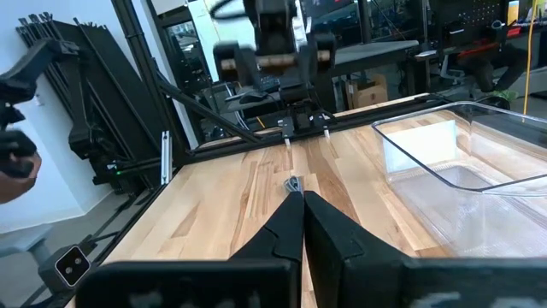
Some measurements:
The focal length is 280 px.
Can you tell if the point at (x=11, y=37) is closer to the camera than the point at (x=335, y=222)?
No
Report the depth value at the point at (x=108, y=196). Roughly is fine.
Around 2.8 m
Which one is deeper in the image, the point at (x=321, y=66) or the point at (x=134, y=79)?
The point at (x=134, y=79)
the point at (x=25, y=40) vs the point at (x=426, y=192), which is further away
The point at (x=25, y=40)
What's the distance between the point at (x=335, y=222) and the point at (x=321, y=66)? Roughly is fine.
Around 0.4 m
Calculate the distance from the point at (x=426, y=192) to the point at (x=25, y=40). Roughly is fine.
Around 3.2 m
